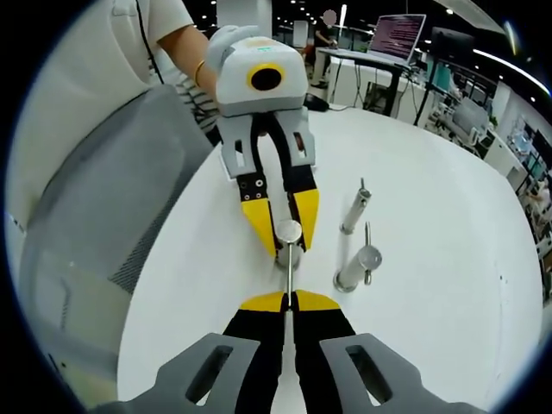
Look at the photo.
What is the distance between the camera and point (156, 258)? roughly 175 millimeters
Distance of point (283, 285) from the lens? roughly 166 millimeters
Distance of point (166, 289) from the lens? roughly 155 millimeters
